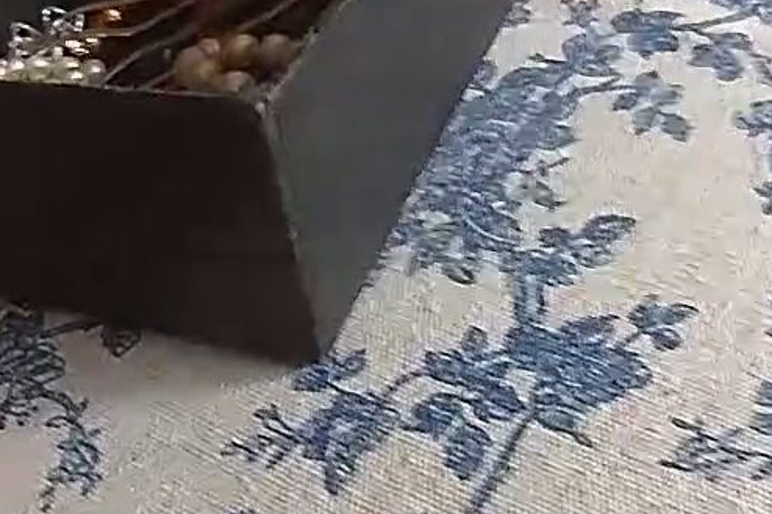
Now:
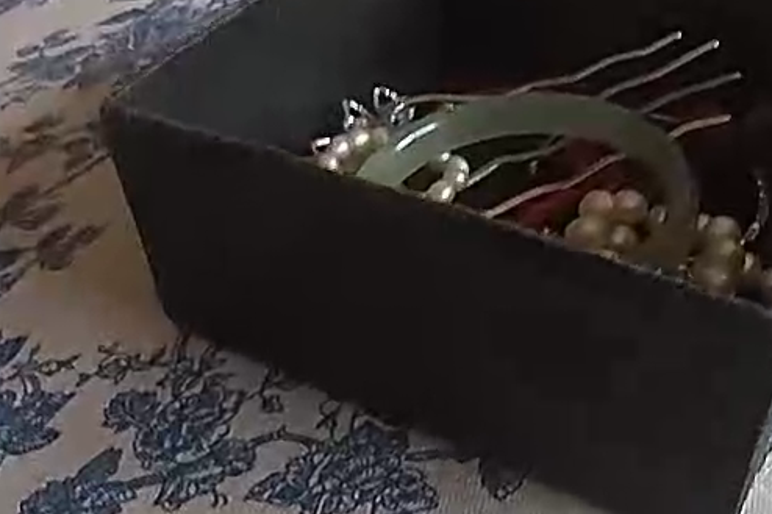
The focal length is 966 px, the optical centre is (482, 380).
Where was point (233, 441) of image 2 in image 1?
out of view
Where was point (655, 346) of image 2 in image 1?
[166, 162]
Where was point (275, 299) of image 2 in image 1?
out of view
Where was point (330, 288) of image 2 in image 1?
out of view
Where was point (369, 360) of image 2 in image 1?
out of view
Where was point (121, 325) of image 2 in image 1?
out of view
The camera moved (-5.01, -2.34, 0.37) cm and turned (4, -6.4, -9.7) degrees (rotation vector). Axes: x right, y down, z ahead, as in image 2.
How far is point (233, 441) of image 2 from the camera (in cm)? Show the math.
Same point in image 1: out of view, so can't triangulate
Depth ≈ 18.1 cm
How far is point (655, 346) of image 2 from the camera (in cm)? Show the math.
Same point in image 1: (166, 162)
Lens distortion: too large to triangulate
Depth ≈ 13.5 cm
